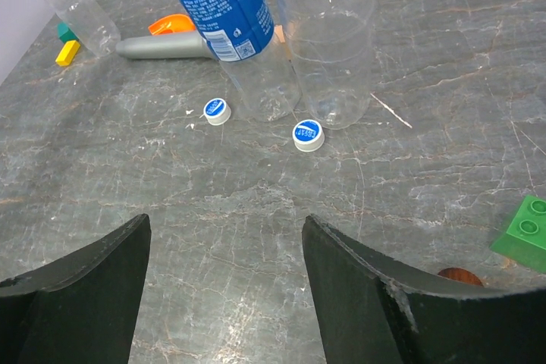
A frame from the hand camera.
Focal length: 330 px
Q: How big is the sideways gap from the hand to the blue-labelled bottle @ (x=236, y=23), and which way? Answer in cm. Answer in JSON. Positive means right.
A: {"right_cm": 0.7}
Q: Determine if the end effector, advanced 40 cm along its pointing direction, would still be short of the blue-labelled bottle @ (x=236, y=23). Answer in JSON.
A: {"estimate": false}
